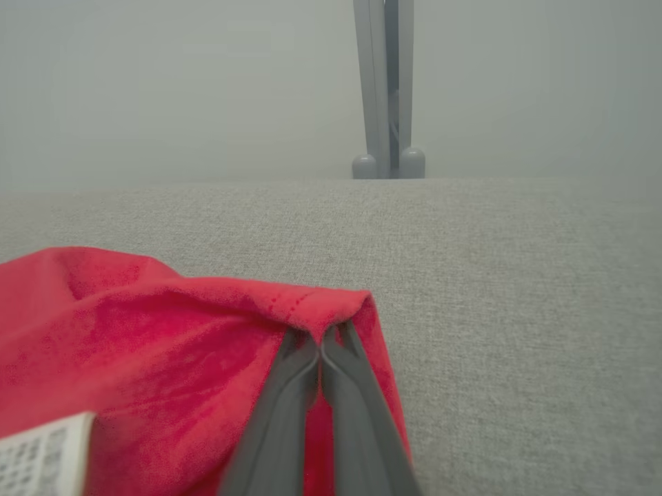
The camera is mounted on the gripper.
Q1. Estimate the camera's range to the spot at (634, 329).
a) 26 centimeters b) 14 centimeters c) 48 centimeters
A1. b

Q2. How far into the scene is the spot at (369, 98), counting from the camera?
a) 9 centimeters b) 28 centimeters c) 50 centimeters d) 15 centimeters
A2. c

Q3. how far away is the spot at (198, 120) from the camera in this shot
a) 120 centimeters b) 57 centimeters
A3. b

